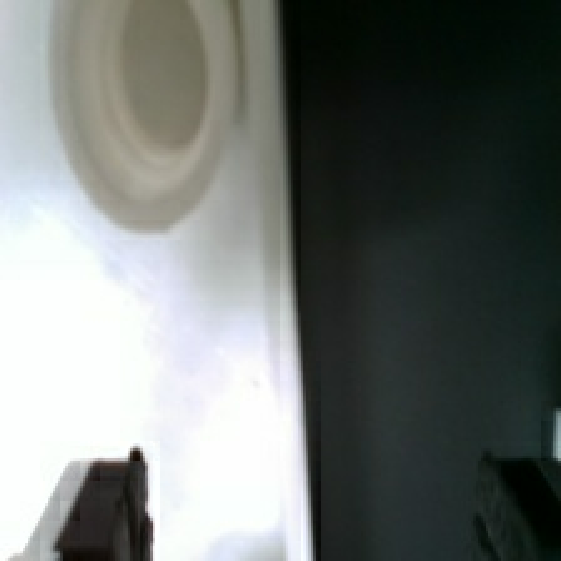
Relative to the camera, pixel 336,497 sits at a depth of 12.8 cm.
The image puts pixel 346,286 at a depth of 11.3 cm.
A string stretched from pixel 246,156 to pixel 336,497 would measure 6.9 cm.
Pixel 246,156 appears at a camera distance of 10.1 cm.
